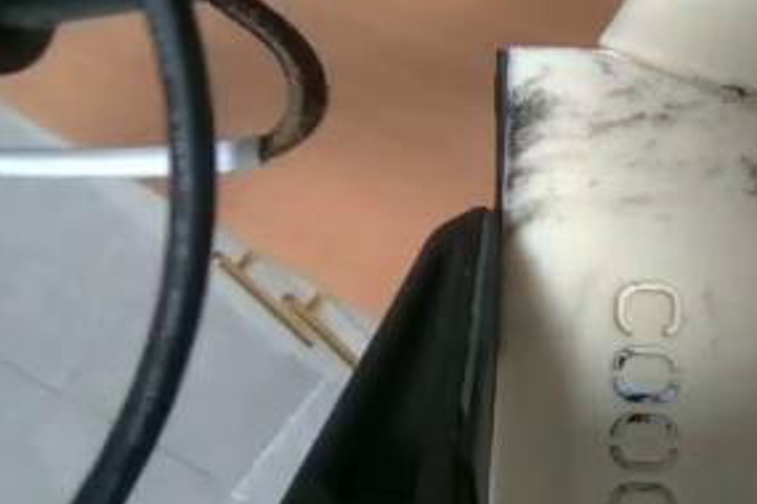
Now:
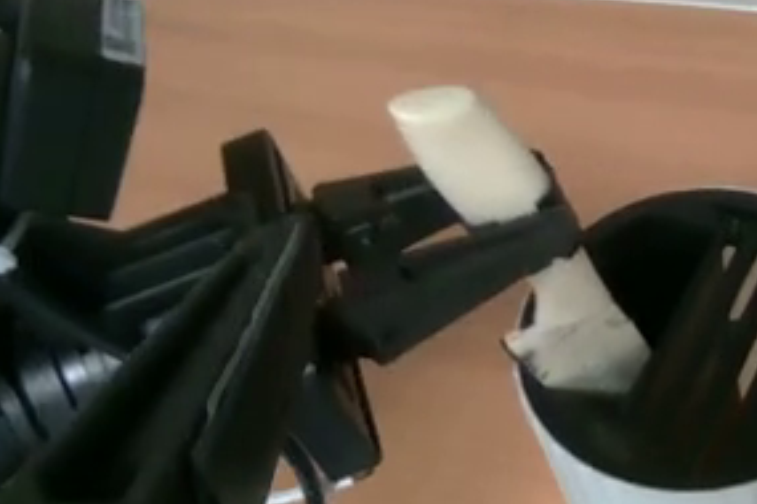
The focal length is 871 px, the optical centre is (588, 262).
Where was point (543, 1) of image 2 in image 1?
out of view
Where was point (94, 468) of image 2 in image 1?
on the gripper
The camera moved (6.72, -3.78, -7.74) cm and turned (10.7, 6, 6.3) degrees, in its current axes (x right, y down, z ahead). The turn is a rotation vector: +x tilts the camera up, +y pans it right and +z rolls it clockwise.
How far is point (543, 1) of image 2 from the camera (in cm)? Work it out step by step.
Match in image 1: out of view, so can't triangulate
Estimated depth ≈ 89.1 cm
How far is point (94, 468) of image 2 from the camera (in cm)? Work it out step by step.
Match in image 1: it moves with the camera, so can't triangulate
Estimated depth ≈ 8.0 cm
